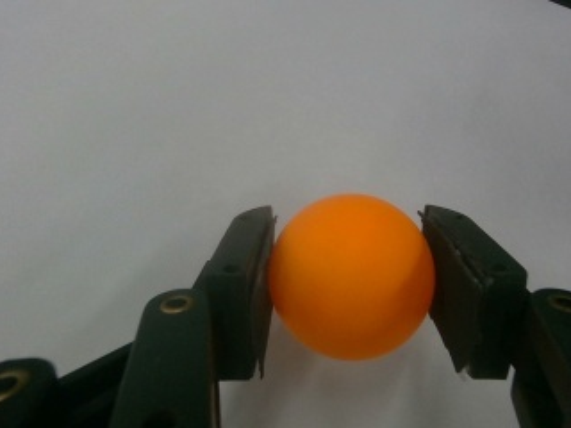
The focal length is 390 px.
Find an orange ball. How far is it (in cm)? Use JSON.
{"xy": [350, 263], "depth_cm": 7.0}
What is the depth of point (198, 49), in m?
0.189
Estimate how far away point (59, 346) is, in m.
0.109
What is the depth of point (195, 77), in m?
0.178
